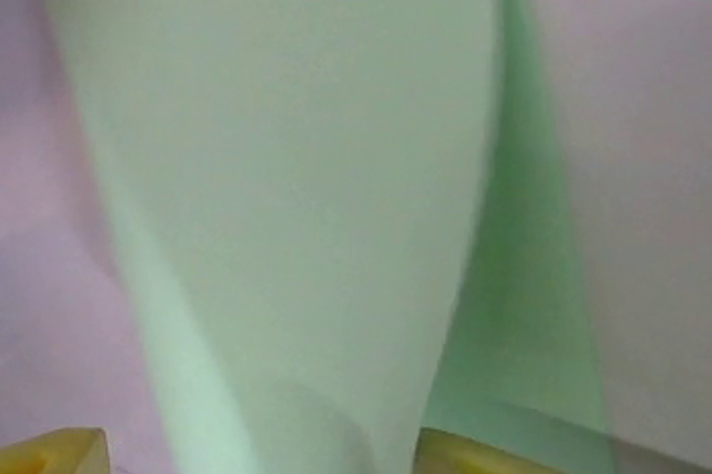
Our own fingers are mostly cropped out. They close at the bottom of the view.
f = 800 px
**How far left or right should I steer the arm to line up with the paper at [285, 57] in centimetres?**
0.5 centimetres to the right

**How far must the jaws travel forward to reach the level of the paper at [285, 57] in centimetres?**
Approximately 3.9 centimetres

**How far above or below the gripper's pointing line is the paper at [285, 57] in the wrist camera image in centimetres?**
3.7 centimetres up

